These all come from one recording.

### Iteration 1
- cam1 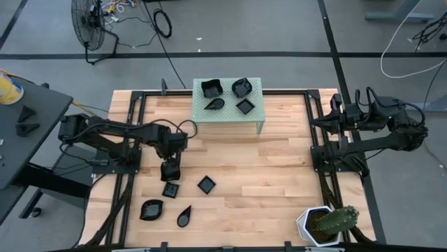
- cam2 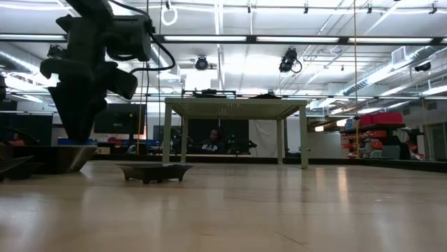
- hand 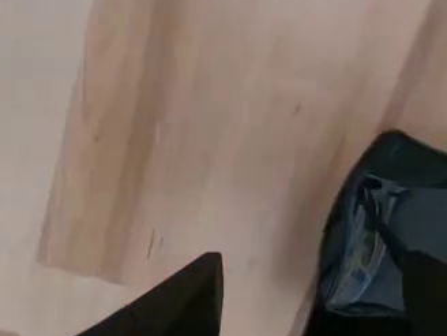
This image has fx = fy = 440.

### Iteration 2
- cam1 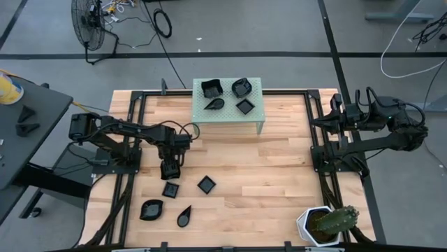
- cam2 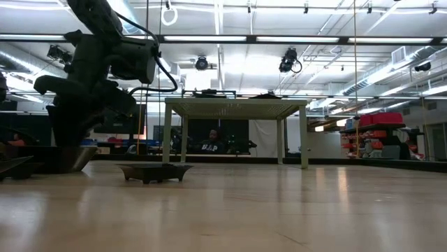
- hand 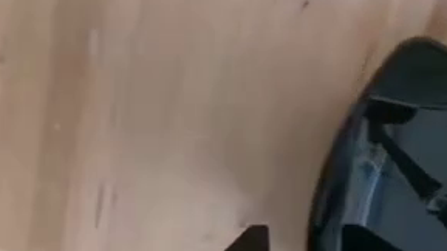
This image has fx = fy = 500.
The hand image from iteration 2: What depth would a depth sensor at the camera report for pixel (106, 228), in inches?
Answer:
4.8 inches
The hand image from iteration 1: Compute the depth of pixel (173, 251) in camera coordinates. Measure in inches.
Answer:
5.9 inches
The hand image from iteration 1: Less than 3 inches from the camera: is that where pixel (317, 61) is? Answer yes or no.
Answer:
No
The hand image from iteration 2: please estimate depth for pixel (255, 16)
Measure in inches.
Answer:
4.1 inches
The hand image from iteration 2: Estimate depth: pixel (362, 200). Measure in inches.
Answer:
4.2 inches
